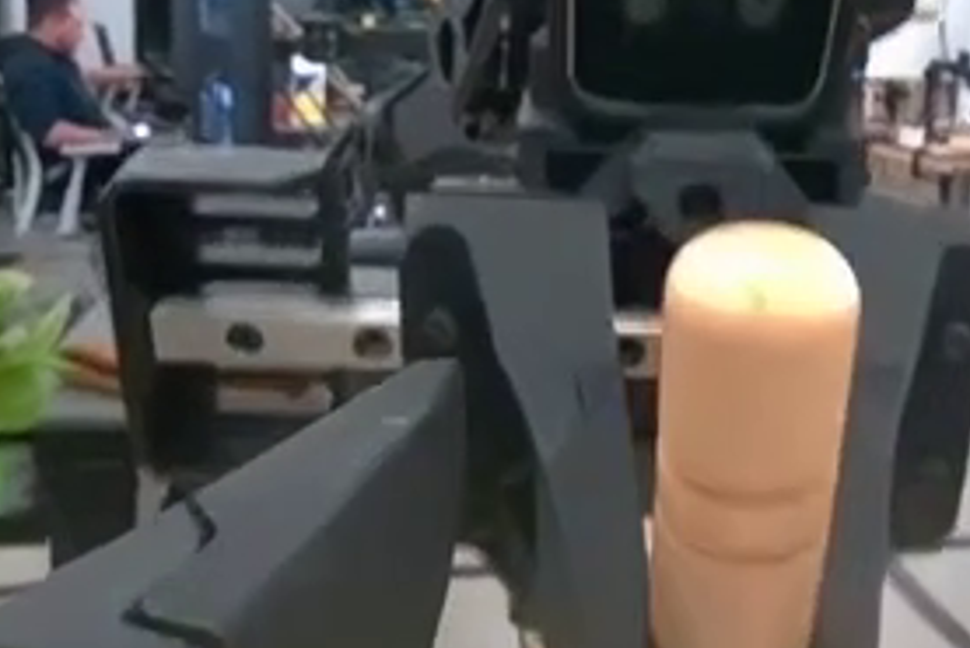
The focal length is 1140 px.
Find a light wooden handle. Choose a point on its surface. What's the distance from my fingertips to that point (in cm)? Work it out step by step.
Where the fingertips would meet: pixel (760, 404), depth ≈ 10.9 cm
Light wooden handle: pixel (758, 295), depth ≈ 9.5 cm
Ahead = object depth - fingertip depth = 9.5 - 10.9 = -1.4 cm
Right of the fingertips ≈ -0.2 cm
Down from the fingertips ≈ -1.1 cm
Straight-line distance = √(ahead² + right² + down²) = √((-1.4)² + (-0.2)² + (-1.1)²) = 1.8 cm
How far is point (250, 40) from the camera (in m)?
1.134
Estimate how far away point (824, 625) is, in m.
0.114
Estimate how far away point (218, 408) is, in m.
0.197
